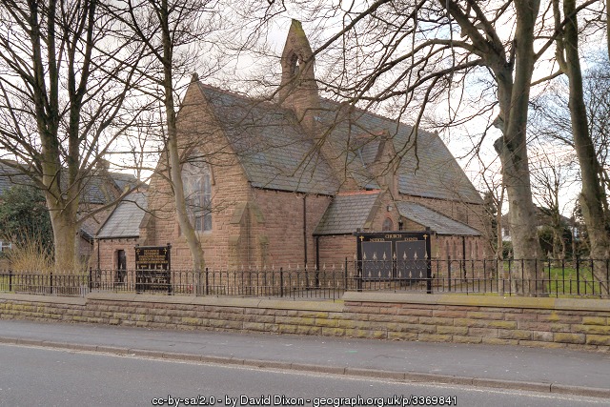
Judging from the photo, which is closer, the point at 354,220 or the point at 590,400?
the point at 590,400

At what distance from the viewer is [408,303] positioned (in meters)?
12.2

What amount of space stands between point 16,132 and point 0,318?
233 inches

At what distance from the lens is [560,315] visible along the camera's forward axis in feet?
35.2

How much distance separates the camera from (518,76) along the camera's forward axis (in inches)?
503

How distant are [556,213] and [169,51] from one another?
32.2 m

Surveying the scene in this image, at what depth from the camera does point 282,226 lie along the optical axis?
2727cm

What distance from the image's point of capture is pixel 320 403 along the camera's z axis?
7.78 m

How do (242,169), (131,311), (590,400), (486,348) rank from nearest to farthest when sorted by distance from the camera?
(590,400)
(486,348)
(131,311)
(242,169)

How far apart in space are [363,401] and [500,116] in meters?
8.13

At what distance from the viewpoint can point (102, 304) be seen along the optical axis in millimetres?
16375

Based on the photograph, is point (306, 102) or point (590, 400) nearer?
point (590, 400)

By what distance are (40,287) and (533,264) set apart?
1401 cm

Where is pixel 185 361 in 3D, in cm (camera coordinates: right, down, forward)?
(-218, 288, 1120)

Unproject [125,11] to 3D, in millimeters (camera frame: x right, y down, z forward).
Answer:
(-4670, -4980, 15977)

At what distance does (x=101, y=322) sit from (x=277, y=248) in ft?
37.4

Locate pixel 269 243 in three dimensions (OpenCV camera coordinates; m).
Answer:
(-1.52, 1.70, 26.11)

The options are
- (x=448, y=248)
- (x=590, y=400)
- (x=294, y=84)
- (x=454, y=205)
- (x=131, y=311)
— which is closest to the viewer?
(x=590, y=400)

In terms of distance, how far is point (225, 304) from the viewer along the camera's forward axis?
46.8ft

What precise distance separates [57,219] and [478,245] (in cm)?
2316

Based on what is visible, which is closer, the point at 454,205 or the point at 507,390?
the point at 507,390

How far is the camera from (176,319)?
14945mm

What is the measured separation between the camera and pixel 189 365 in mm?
10734
